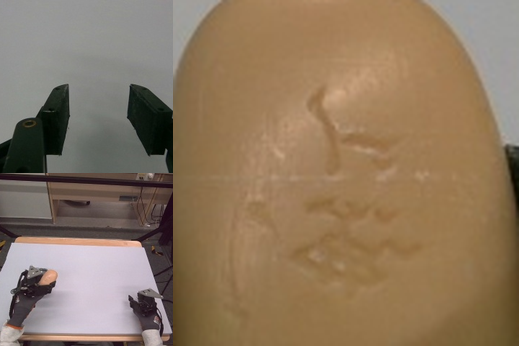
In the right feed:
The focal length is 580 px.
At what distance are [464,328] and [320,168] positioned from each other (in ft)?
0.09

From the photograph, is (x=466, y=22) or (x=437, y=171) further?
(x=466, y=22)

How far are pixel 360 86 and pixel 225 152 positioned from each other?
2.2cm

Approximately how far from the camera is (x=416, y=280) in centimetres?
7.9

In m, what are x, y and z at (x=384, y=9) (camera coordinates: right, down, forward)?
(0.006, -0.027, 0.094)

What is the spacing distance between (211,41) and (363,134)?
0.03 meters

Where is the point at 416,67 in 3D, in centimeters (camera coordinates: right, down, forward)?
(1.0, -1.6, 9.0)

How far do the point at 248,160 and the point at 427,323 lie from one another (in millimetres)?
32

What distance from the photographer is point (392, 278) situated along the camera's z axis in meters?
0.08

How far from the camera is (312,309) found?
75mm

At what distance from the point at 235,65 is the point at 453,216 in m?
0.04

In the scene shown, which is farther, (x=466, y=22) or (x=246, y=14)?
(x=466, y=22)

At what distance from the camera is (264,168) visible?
0.08 metres

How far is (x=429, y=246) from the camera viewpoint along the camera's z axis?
0.08 m

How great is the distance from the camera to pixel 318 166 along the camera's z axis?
0.266ft

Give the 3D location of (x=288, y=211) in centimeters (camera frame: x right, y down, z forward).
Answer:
(-0.8, 0.5, 7.9)

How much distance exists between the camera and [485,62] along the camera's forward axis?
11.68 inches

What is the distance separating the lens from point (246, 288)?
3.00 inches

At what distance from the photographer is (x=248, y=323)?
0.07m
